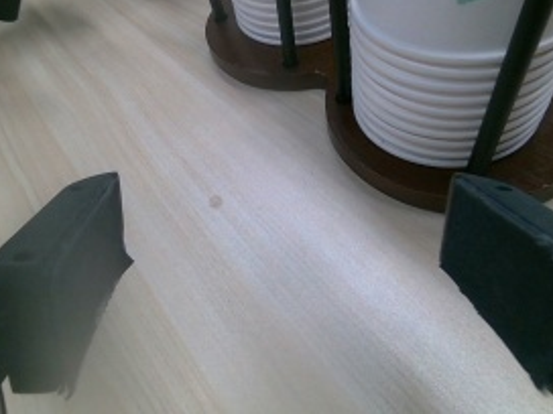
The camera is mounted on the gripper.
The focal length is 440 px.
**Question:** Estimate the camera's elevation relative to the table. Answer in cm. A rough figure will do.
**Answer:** About 15 centimeters.

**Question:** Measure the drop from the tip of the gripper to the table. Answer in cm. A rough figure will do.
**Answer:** About 6 centimeters.

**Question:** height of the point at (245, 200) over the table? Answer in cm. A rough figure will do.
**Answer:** About 0 centimeters.

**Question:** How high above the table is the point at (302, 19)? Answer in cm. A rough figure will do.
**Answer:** About 3 centimeters.

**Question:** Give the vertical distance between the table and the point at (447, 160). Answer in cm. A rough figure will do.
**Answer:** About 2 centimeters.

